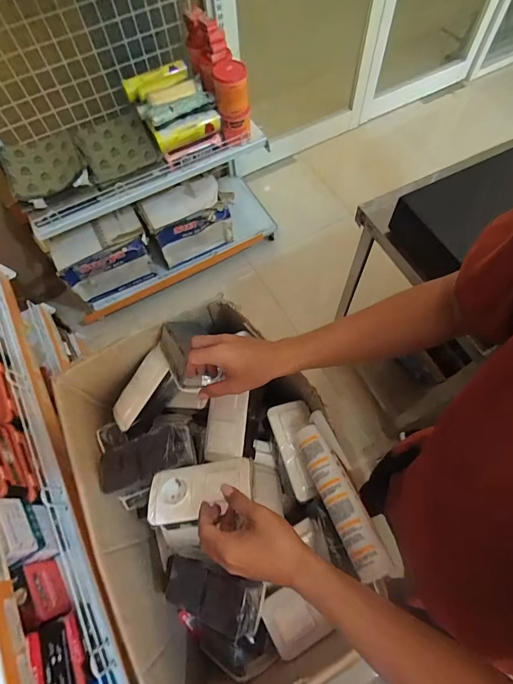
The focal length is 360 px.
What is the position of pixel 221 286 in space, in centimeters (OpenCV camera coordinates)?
(-18.9, -29.7, 198.0)

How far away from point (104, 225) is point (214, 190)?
476 millimetres

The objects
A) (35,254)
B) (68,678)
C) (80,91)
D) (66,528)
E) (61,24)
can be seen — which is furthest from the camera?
(35,254)

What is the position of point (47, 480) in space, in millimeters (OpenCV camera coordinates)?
(-354, 236, 602)

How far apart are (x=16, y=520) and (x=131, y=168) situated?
1178 mm

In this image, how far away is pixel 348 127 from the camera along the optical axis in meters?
2.52

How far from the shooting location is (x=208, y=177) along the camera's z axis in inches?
60.84

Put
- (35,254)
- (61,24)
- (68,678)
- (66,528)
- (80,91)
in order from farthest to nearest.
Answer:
(35,254)
(80,91)
(61,24)
(66,528)
(68,678)

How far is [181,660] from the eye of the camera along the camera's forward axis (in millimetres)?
513

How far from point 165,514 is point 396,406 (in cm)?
100.6

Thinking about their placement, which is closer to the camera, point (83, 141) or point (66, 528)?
point (66, 528)

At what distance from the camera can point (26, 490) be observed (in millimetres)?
545

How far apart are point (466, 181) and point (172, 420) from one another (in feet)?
2.73

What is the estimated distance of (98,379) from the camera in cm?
64.8

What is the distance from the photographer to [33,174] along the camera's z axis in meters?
1.27

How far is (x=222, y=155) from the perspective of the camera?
1.46 metres

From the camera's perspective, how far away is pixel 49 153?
1360 mm

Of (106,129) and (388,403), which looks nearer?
(388,403)

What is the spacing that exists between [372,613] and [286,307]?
1.96 meters

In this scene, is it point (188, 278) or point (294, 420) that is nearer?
point (294, 420)

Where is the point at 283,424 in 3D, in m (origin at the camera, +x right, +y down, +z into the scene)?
(0.043, 0.133, 0.571)

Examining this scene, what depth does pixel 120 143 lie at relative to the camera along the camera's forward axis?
1403 millimetres

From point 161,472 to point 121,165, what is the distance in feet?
3.92
